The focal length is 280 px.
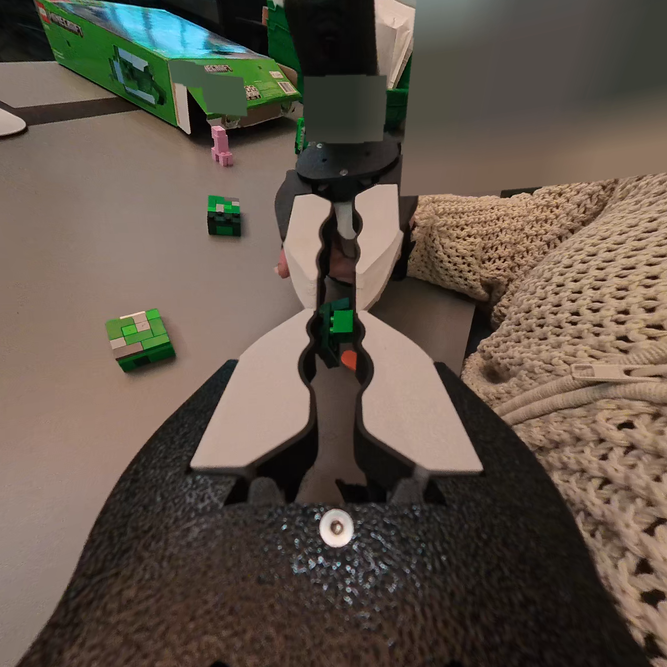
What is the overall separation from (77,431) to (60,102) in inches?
19.23

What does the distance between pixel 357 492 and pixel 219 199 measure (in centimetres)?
31.3

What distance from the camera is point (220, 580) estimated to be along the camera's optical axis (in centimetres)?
4.3

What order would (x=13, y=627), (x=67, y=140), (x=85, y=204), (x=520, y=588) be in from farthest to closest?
(x=67, y=140) → (x=85, y=204) → (x=13, y=627) → (x=520, y=588)

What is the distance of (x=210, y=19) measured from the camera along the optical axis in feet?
8.205

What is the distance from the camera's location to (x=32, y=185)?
0.276 meters

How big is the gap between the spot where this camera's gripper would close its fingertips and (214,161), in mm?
373

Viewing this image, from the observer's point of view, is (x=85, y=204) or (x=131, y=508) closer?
(x=131, y=508)

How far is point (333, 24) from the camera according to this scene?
0.142m

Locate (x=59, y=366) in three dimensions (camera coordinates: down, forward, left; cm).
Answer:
(2.2, 18.2, 17.9)

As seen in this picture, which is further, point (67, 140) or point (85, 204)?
point (67, 140)

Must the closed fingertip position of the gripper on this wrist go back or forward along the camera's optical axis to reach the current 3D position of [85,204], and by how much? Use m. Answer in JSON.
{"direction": "forward", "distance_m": 0.134}

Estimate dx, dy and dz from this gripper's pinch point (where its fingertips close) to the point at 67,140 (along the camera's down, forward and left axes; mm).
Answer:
(-223, 192, 320)

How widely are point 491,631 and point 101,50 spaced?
0.665 m

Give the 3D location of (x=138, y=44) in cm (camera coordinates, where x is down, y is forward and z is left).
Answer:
(-37.8, 36.5, 25.5)

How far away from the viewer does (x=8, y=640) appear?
115mm

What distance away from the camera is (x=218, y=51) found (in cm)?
43.8

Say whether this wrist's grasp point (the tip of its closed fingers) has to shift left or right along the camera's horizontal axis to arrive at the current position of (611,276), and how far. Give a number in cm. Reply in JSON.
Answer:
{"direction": "right", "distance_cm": 13.9}

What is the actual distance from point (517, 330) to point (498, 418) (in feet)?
0.456

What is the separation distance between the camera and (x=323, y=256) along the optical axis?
6.50 inches

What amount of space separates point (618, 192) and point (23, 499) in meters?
0.394

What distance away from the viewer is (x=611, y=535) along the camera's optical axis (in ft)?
0.305

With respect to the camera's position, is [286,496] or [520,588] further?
[286,496]

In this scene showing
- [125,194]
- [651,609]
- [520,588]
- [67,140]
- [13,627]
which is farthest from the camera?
[67,140]

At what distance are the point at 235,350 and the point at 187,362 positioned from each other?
34 mm

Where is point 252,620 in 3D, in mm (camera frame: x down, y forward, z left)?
(41, 40, 11)

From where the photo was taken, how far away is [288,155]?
45.3 centimetres
